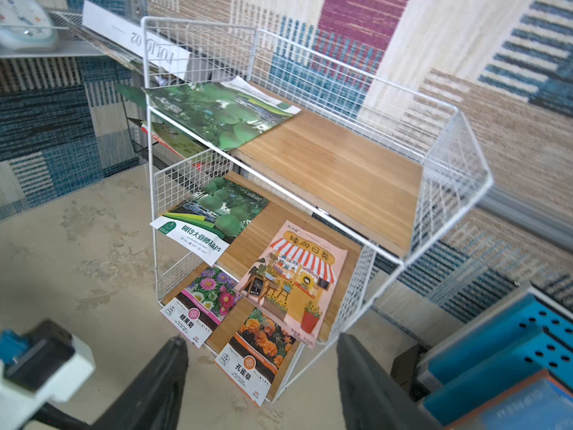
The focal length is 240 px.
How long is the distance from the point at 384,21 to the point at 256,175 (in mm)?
368

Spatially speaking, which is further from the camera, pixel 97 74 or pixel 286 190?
pixel 97 74

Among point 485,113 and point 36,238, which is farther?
point 36,238

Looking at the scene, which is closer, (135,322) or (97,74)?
(135,322)

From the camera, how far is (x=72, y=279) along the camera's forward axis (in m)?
0.480

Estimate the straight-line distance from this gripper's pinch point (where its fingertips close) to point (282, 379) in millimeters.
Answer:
469

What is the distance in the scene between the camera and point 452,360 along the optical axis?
0.463 metres

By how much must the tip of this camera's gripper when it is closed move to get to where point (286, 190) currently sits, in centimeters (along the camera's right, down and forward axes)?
(0.8, -7.1, 13.4)

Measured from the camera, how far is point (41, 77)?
50.6cm

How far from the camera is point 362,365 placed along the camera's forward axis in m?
0.079

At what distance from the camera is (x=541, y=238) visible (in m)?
0.468

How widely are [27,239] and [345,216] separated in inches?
28.39

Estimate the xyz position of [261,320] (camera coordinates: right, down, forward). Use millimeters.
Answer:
(-61, 223, 545)

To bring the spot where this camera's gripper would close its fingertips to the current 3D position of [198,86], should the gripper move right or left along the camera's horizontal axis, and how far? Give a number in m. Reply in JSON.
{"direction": "left", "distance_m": 0.103}

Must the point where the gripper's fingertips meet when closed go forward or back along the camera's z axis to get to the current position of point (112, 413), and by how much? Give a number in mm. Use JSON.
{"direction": "back", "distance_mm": 39}

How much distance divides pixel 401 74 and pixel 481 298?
18.38 inches

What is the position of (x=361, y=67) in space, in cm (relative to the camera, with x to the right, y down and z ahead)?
(13.4, -25.3, 45.8)

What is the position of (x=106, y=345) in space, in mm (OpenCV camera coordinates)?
(-341, 230, 424)

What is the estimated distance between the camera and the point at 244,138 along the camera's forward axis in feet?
0.811

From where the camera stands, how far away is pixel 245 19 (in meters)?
0.505

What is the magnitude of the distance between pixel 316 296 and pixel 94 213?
2.097ft

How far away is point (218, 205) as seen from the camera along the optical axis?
0.405 metres

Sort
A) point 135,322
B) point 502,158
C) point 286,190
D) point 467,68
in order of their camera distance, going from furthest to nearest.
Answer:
point 135,322 → point 502,158 → point 467,68 → point 286,190

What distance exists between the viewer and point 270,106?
332 millimetres

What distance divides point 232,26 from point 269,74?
236 mm

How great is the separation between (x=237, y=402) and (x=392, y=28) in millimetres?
661

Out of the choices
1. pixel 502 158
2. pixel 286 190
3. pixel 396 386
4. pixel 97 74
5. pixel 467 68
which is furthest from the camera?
pixel 97 74
